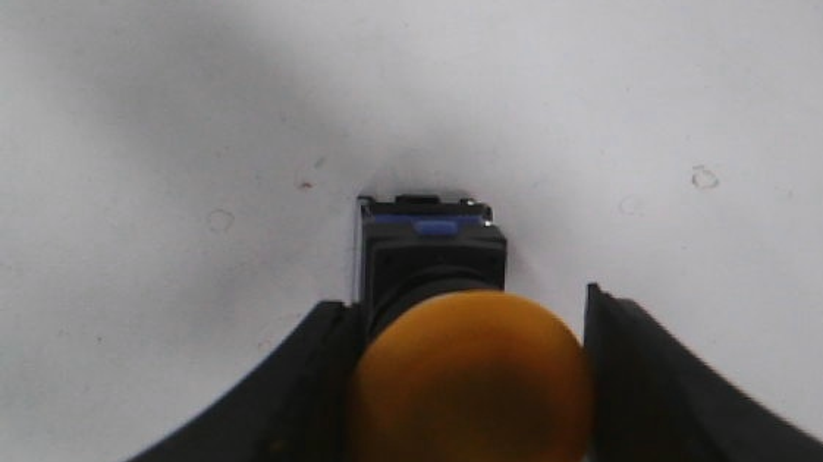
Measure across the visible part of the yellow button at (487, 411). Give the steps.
Real span ≈ 3.7 cm
Edge pixels: (348, 411), (591, 411)
Span in the image = 591 - 348 = 243 px
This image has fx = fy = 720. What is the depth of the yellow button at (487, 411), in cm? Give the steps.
Distance from the camera = focal length · real span / span in the image = 720 · 3.7 / 243 = 11.0 cm
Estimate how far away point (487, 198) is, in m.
0.18
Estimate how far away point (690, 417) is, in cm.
8.3
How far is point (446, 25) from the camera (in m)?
0.17
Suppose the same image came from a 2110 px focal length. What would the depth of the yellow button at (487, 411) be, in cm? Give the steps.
Distance from the camera = focal length · real span / span in the image = 2110 · 3.7 / 243 = 32.1 cm
